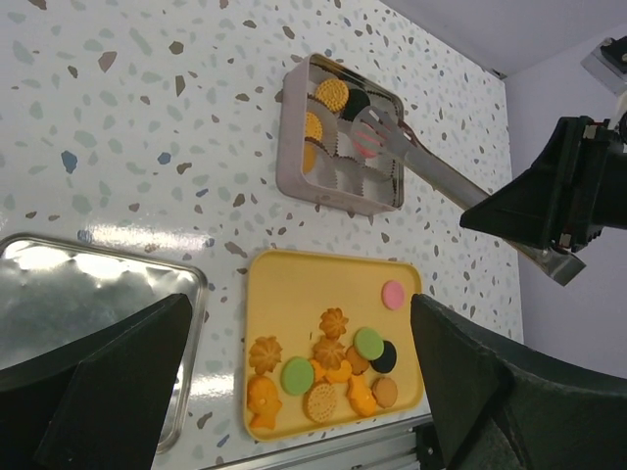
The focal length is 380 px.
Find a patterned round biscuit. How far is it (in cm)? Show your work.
Position in the image: (331, 92)
Endpoints: (322, 82), (345, 103)
Size in pixels = √((345 − 322)² + (103 − 82)²) = 31 px
True size ≈ 4.5 cm
Depth = focal length × true size / size in pixels = 380 × 4.5 / 31 = 55.2 cm
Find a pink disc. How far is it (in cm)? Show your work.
Position in the image: (393, 294)
Endpoints: (393, 281), (393, 309)
Size in pixels = 309 − 281 = 28 px
True size ≈ 4.3 cm
Depth = focal length × true size / size in pixels = 380 × 4.3 / 28 = 58.4 cm
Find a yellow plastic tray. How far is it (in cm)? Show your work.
Position in the image: (295, 286)
Endpoints: (333, 256), (333, 426)
Size in pixels = 426 − 256 = 170 px
True size ≈ 22.2 cm
Depth = focal length × true size / size in pixels = 380 × 22.2 / 170 = 49.6 cm
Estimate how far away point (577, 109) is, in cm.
82.1
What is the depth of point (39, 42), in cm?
35.7
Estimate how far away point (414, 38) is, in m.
0.72
